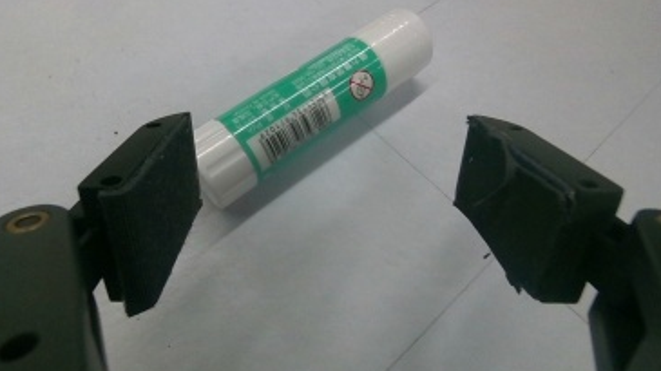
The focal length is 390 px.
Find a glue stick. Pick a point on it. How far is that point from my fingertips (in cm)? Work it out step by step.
Where the fingertips would meet: at (320, 160), depth ~ 10.8 cm
Glue stick: at (308, 109), depth ~ 12.5 cm
Forward = object depth - fingertip depth = 12.5 - 10.8 = 1.7 cm
Right of the fingertips ~ -0.3 cm
Down from the fingertips ~ -1.7 cm
Total distance = sqrt(forward**2 + right**2 + down**2) = sqrt(1.7**2 + (-0.3)**2 + (-1.7)**2) = 2.4 cm
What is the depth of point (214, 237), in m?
0.129
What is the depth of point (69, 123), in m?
0.150
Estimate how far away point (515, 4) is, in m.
0.182
